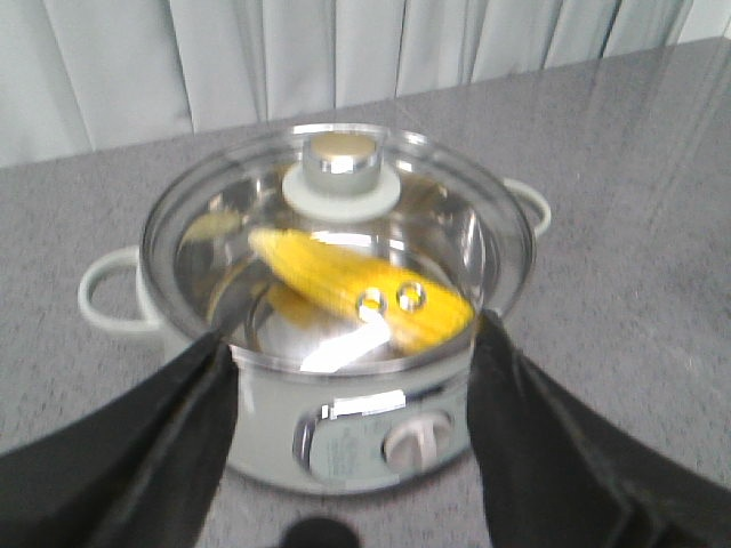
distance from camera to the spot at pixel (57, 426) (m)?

0.389m

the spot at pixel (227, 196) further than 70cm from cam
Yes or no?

No

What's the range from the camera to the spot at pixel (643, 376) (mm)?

440mm

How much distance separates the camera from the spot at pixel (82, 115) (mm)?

623mm

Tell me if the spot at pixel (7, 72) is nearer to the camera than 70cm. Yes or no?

Yes

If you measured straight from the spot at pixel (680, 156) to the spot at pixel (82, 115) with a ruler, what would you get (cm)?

70.4cm

